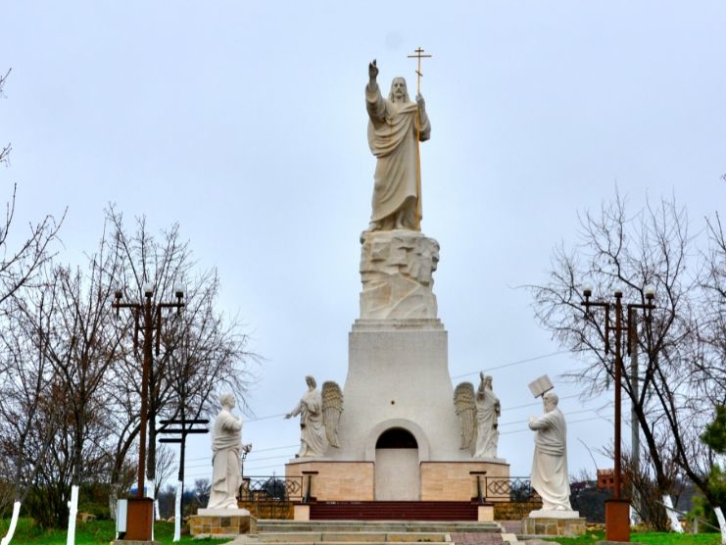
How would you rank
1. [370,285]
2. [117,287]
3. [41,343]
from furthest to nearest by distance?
[370,285]
[117,287]
[41,343]

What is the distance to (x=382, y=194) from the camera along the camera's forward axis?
125ft

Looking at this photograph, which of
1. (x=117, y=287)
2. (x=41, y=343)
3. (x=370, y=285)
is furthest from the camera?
(x=370, y=285)

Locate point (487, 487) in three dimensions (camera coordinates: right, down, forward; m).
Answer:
(3.31, 5.71, 33.66)

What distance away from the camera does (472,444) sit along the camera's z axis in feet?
114

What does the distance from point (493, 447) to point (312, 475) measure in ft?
16.6

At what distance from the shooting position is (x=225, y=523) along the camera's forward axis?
84.1 ft

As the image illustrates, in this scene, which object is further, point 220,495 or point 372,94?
point 372,94

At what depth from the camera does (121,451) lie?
27881 mm

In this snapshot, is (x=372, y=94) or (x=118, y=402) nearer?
(x=118, y=402)

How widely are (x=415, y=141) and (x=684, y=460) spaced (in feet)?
65.7

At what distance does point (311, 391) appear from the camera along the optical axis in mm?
34398

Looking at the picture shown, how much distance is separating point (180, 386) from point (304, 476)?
16.2ft

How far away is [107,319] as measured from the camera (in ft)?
92.9

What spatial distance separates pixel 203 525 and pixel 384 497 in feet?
33.2

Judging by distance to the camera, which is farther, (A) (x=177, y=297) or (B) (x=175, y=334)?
(B) (x=175, y=334)

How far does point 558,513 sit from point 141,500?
34.3 ft

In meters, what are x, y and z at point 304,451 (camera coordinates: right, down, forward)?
(-1.62, 4.91, 34.74)

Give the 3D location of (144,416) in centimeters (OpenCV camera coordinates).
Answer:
(-353, 232, 2041)

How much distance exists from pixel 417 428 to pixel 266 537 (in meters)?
11.4

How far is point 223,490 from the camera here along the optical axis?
2620 cm

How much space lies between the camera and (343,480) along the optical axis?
3424cm

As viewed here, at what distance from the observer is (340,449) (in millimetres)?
34964
